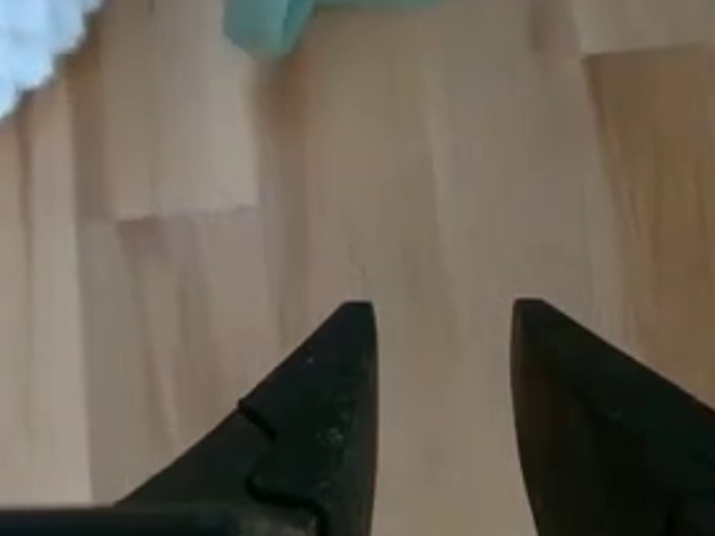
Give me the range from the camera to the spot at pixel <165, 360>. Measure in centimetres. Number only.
19.8

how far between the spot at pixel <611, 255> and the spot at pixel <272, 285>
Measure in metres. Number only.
0.085

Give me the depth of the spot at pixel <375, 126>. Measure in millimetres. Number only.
210

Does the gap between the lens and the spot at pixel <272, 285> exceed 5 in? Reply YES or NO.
YES.

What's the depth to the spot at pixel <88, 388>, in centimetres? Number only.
19.6

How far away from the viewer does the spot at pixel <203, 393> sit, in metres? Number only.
0.198

